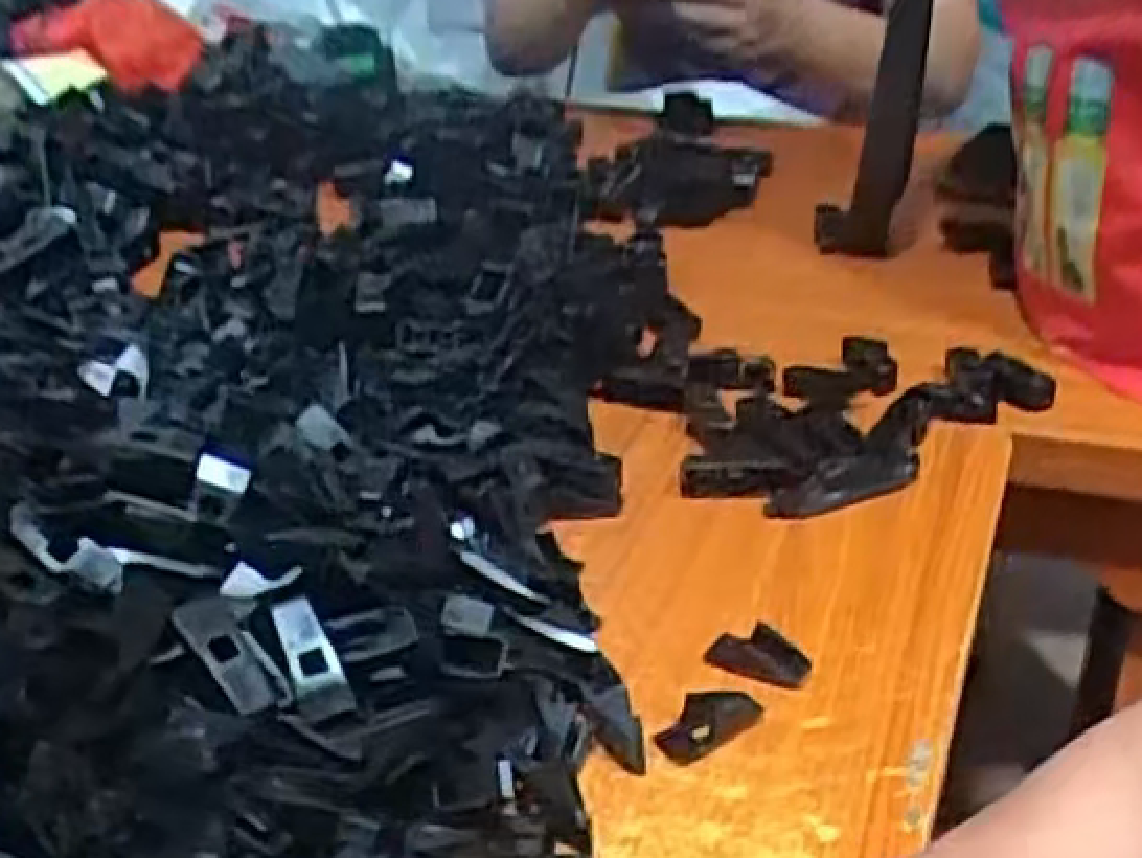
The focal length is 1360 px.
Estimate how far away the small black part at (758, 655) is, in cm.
53.4
